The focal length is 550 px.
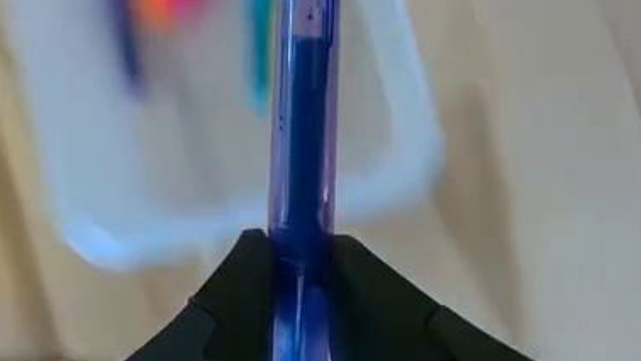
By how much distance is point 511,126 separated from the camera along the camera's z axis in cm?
22.6

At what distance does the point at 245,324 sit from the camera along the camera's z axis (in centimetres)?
6.8

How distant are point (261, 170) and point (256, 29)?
2.38 inches

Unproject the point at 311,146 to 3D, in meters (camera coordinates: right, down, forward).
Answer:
(-0.002, -0.006, 0.093)

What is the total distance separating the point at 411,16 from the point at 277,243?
15.8cm

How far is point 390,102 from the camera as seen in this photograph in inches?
8.95

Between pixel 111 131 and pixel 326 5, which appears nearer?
pixel 326 5

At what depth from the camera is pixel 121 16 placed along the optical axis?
24.1cm

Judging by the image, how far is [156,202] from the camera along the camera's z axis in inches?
9.52

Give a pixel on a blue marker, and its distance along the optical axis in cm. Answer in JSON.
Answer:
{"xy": [302, 148], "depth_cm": 9.2}

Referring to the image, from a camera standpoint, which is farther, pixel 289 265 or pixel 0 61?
pixel 0 61

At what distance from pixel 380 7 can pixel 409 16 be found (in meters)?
0.012

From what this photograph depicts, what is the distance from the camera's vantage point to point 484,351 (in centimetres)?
6.6

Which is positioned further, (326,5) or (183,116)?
(183,116)

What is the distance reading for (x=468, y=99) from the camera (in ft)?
0.744

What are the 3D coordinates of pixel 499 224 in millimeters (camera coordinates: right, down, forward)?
(70, 17, 227)

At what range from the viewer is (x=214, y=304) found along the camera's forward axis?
72 millimetres

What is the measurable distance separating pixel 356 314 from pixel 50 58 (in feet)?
0.744
